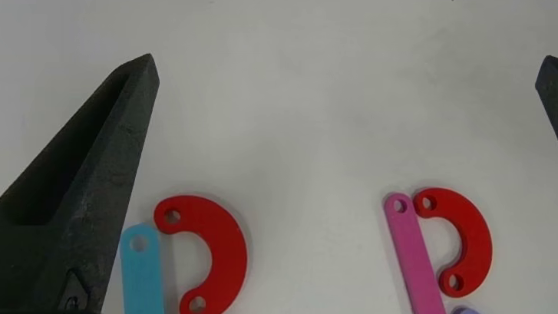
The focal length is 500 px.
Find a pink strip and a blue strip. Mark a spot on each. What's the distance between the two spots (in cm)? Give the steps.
Pink strip: pixel (397, 205), depth ~ 32.1 cm
Blue strip: pixel (139, 237), depth ~ 27.2 cm
Offset across the image ~ 15.1 cm
Depth offset = 32.1 - 27.2 = 4.9 cm
Straight-line distance = sqrt(offset across the image**2 + depth offset**2) = sqrt(15.1**2 + 4.9**2) = 15.9 cm
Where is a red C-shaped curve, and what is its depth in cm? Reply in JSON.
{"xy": [186, 213], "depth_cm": 28.5}
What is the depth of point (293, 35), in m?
0.357
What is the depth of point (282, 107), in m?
0.332
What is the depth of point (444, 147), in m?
0.347
